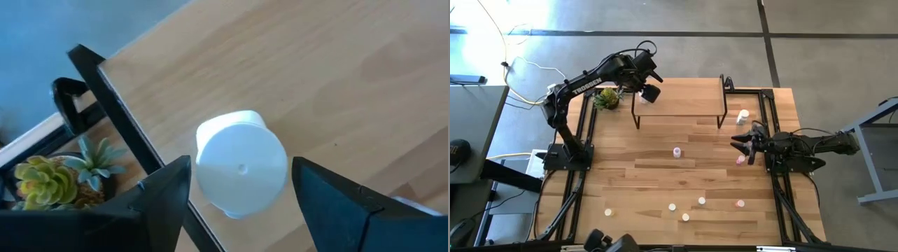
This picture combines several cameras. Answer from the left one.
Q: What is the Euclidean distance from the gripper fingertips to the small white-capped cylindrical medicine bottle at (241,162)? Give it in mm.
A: 15
